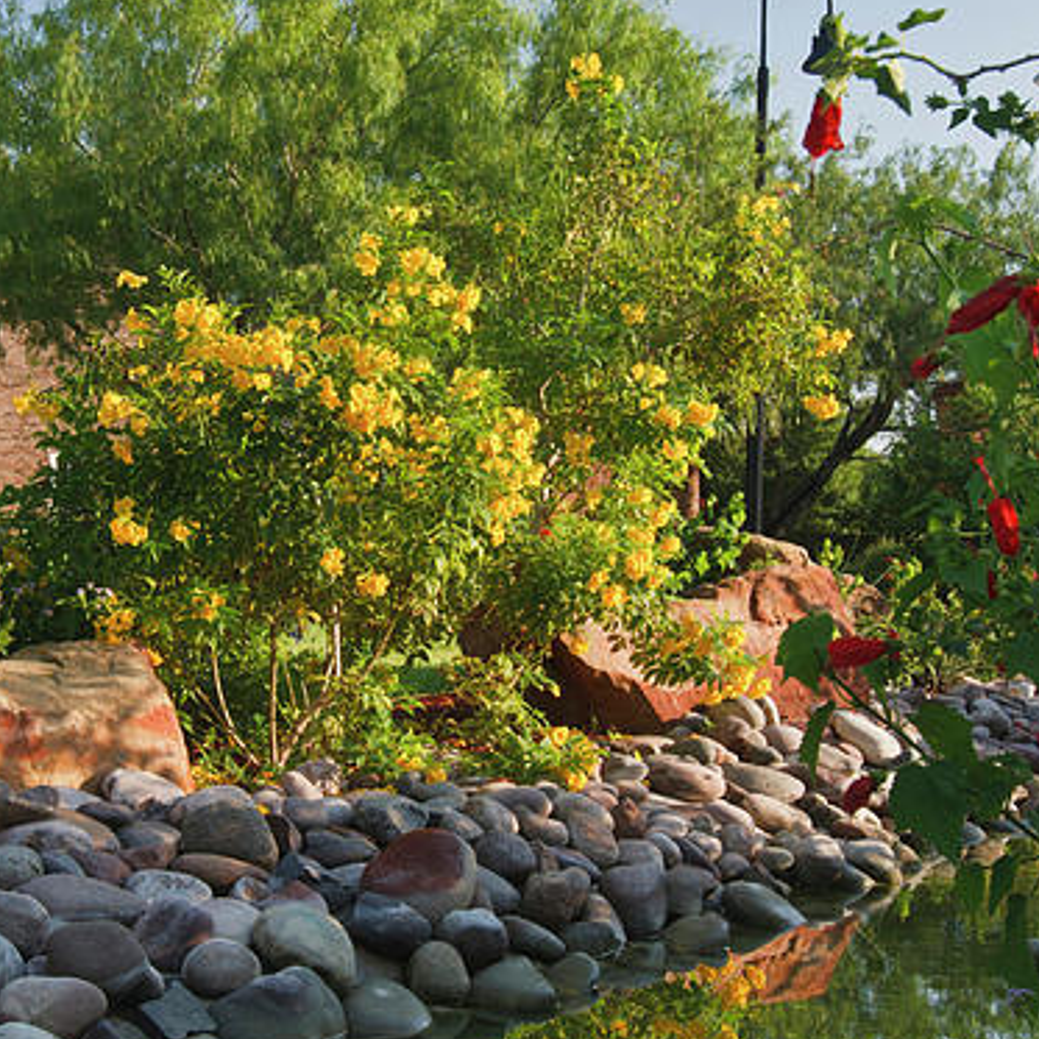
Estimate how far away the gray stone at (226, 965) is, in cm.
516.8
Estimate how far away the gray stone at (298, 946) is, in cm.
538.7
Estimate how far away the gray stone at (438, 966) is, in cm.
566.8
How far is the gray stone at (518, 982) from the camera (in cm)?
572.3
